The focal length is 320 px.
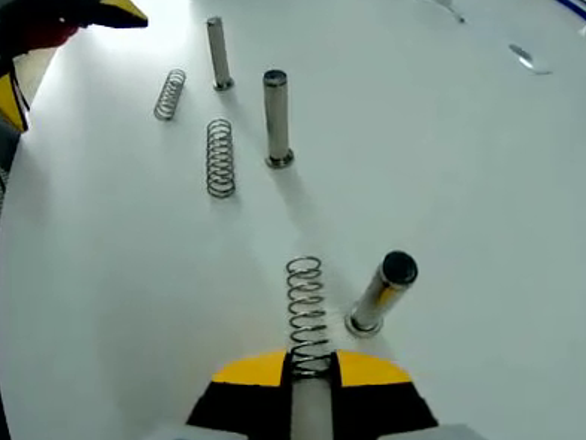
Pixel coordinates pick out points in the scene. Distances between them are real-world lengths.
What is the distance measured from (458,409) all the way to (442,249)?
81 millimetres

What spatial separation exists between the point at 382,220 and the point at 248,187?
0.075 metres

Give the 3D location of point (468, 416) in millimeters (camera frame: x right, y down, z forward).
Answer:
(76, 89, 103)

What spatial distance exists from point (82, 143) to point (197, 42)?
0.161m

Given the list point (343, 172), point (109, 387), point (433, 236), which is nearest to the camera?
point (109, 387)

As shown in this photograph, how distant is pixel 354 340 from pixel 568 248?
155 mm

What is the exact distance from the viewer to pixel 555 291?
0.130 meters

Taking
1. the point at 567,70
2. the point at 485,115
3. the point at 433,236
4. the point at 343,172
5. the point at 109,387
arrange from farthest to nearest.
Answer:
1. the point at 567,70
2. the point at 485,115
3. the point at 343,172
4. the point at 433,236
5. the point at 109,387

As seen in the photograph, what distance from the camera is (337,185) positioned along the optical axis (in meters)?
0.172

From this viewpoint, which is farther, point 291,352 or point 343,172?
point 343,172

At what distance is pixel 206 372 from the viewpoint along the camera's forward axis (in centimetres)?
12.0

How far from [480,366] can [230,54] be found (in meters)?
0.301

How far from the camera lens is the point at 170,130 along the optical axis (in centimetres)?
20.2

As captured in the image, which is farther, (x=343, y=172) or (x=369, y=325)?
(x=343, y=172)

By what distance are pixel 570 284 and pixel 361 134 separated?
16.7cm

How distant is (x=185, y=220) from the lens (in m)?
0.162

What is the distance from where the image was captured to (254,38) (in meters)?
0.277

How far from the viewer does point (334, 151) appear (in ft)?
0.612

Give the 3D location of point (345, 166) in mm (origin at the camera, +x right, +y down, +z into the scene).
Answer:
(30, -31, 180)

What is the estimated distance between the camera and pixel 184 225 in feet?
0.525

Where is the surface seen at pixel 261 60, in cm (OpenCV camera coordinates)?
(-2.9, -13.9, 24.9)

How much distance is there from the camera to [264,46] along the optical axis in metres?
0.264

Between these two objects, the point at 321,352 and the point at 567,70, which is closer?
the point at 321,352
